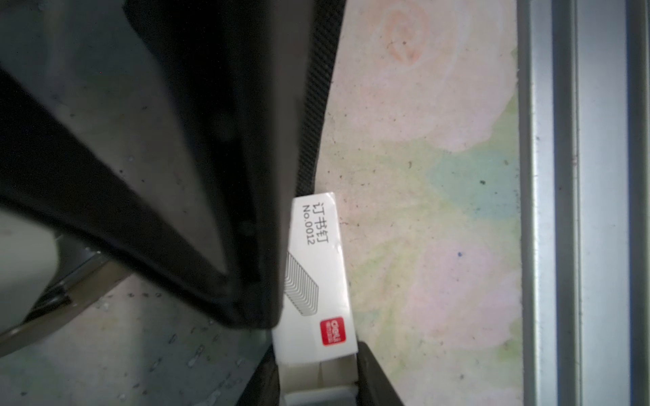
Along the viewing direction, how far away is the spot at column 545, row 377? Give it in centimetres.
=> 9.6 centimeters, roughly.
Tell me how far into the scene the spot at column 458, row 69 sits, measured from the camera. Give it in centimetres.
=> The depth is 9.6 centimeters.
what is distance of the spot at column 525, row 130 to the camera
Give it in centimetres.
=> Close to 9.6 centimeters.
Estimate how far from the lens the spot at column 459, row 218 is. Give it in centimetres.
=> It's roughly 9.7 centimeters from the lens.
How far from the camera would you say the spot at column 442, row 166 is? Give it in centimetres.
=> 9.7 centimeters.
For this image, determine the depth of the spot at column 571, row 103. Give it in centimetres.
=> Close to 9.6 centimeters.
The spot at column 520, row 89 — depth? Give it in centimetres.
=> 9.6 centimeters, roughly.
